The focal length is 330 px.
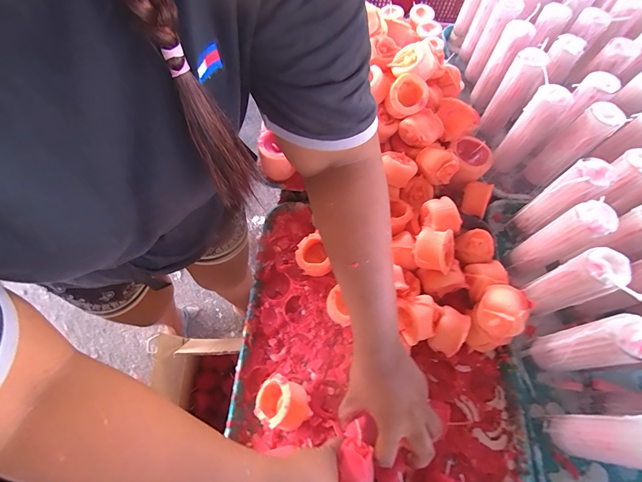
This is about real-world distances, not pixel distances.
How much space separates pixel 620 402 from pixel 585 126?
1.081 feet

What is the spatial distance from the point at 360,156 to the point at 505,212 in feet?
1.137

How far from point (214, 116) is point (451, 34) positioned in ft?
2.315

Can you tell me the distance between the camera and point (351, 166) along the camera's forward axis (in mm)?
314

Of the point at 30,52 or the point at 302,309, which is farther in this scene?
the point at 302,309

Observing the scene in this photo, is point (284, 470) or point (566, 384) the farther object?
point (566, 384)

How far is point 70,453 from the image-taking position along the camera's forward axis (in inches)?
8.64

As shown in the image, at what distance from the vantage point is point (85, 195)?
0.652ft

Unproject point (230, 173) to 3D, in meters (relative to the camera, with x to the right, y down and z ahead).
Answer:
(-0.064, -0.048, 0.227)

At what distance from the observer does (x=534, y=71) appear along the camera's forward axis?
0.466 m

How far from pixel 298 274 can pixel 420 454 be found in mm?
256

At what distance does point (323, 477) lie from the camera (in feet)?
1.024

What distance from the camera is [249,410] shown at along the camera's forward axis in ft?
1.371

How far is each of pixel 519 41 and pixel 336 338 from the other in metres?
0.497

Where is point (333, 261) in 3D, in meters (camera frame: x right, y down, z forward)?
(0.012, 0.021, 0.357)

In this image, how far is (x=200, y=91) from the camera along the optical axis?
18.6 centimetres

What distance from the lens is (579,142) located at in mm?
448

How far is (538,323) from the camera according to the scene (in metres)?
0.472

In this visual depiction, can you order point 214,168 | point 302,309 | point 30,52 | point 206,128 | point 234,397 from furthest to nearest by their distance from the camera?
point 302,309 > point 234,397 > point 214,168 > point 206,128 > point 30,52

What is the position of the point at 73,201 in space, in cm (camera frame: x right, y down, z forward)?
(-15.3, -2.5, 19.5)

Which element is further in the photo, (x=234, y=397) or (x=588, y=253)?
(x=234, y=397)

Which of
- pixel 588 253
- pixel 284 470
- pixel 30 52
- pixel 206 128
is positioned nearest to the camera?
pixel 30 52
